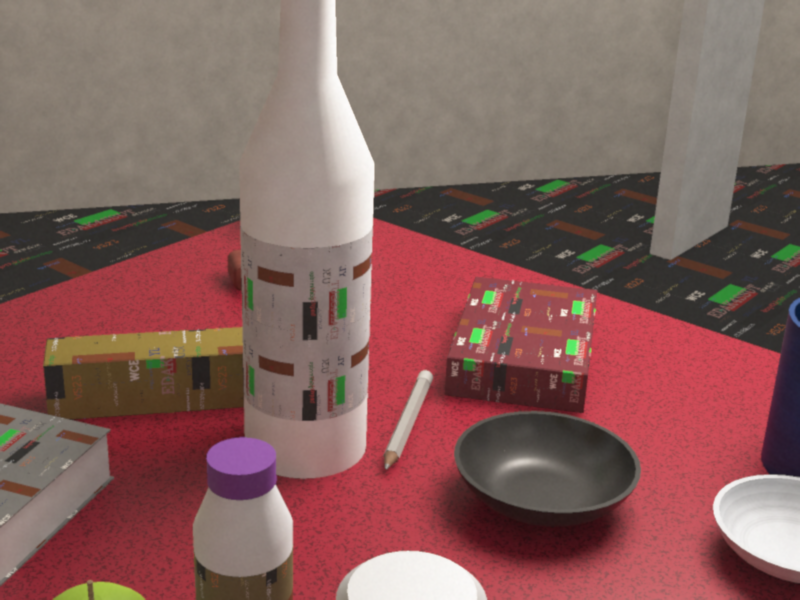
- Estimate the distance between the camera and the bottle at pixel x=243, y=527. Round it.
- Roughly 0.51m.
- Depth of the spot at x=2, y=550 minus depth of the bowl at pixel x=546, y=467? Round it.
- Roughly -0.12m.
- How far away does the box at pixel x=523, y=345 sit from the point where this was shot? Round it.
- Roughly 0.82m.
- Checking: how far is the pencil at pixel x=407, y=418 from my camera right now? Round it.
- Roughly 0.76m.
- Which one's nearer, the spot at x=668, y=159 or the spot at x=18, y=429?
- The spot at x=18, y=429.
